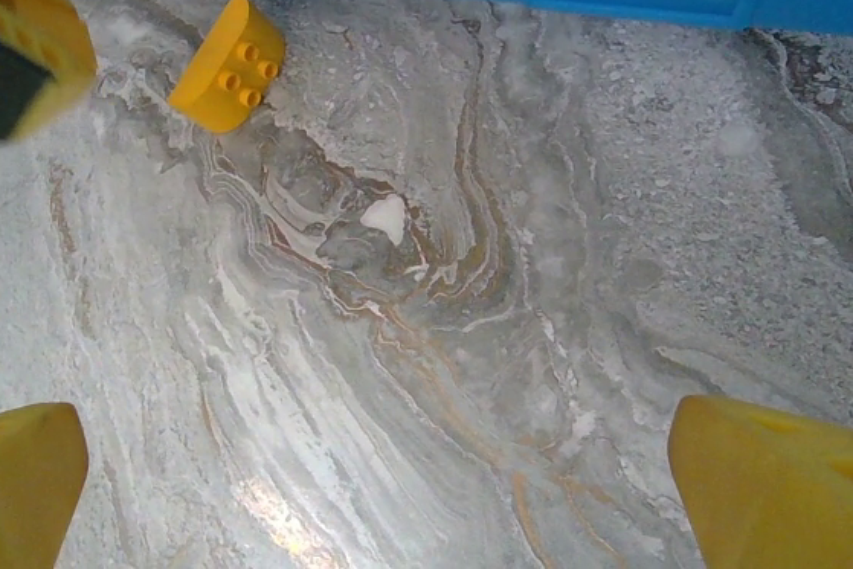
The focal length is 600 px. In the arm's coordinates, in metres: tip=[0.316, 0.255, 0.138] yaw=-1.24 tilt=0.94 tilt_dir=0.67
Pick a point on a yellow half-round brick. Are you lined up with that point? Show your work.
Yellow half-round brick: pixel (231, 63)
Where the gripper would land if lowered straight down: (534, 449)
Offset right in the picture ≈ -0.109 m
Offset up in the picture ≈ 0.166 m
Picture right, in the arm's axes = (cos(yaw), sin(yaw)) = (cos(-1.24), sin(-1.24)) = (0.325, -0.946)
Picture up, in the arm's axes = (-sin(yaw), cos(yaw)) = (0.946, 0.325)
Move = offset right × picture right + offset up × picture up = -0.109 × (0.325, -0.946) + 0.166 × (0.946, 0.325) = (0.122, 0.157) m
New position = tip + move = (0.316, 0.255) + (0.122, 0.157) = (0.438, 0.412) m
Distance to move = √(0.122² + 0.157²) = 0.199 m
Lined up (within 0.02 m)? 0.199 ≥ 0.02, so no
